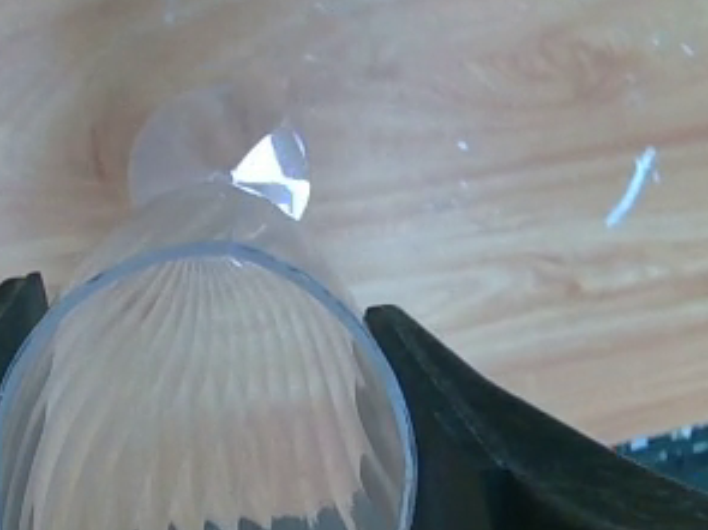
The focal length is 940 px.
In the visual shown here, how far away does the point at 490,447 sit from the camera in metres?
0.091

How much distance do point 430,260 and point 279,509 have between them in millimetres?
243

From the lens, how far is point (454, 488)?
0.317ft

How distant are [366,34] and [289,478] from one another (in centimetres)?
23.1

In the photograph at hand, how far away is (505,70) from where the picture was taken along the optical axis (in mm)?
356

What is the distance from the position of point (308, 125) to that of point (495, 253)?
9.2 centimetres

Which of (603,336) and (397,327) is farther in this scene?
(603,336)

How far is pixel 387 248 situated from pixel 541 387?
9.2cm

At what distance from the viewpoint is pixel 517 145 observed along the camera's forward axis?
36.7 cm

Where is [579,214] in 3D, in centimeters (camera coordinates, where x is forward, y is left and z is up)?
(38.3, -8.7, 2.0)

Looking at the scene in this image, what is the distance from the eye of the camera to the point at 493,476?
0.085 m

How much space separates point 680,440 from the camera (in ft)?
1.404

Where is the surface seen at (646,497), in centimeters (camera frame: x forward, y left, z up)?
(7.9, -2.3, -1.8)

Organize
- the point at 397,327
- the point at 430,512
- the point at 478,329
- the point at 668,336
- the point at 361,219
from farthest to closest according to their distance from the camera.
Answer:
the point at 668,336 > the point at 478,329 > the point at 361,219 > the point at 397,327 > the point at 430,512

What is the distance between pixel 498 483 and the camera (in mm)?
84

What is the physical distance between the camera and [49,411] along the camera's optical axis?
0.121 metres

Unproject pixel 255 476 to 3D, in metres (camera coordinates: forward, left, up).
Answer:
(0.137, 0.014, -0.030)

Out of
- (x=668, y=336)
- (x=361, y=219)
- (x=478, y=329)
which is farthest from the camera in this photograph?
(x=668, y=336)

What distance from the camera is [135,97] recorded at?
0.320m

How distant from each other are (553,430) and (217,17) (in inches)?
9.97

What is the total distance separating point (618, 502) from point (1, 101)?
0.918ft

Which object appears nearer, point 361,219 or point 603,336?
point 361,219

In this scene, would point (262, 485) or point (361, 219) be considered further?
point (361, 219)
